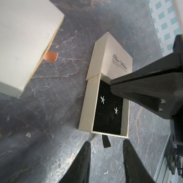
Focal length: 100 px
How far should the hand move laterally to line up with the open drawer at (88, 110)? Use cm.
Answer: left 2.4 cm
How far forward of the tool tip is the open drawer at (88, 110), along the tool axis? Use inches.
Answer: 1.8 in
